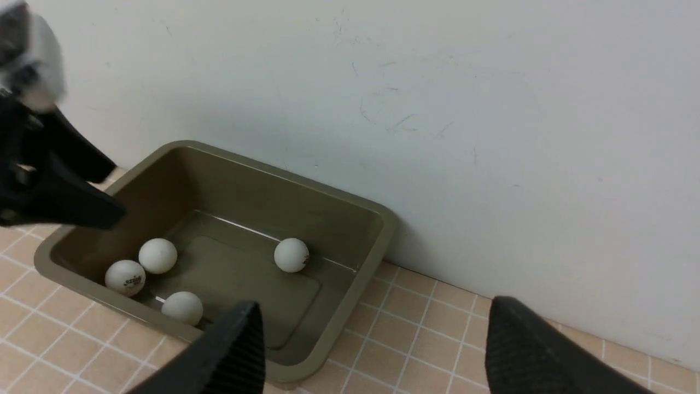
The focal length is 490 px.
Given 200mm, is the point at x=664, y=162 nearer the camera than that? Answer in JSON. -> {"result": false}
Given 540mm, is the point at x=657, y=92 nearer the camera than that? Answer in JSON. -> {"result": true}
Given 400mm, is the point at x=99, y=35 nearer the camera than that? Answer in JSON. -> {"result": false}
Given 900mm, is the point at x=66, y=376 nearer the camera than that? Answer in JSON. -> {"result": true}
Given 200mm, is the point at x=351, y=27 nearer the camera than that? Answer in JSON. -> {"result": false}
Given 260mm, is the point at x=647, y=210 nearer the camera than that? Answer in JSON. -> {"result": false}
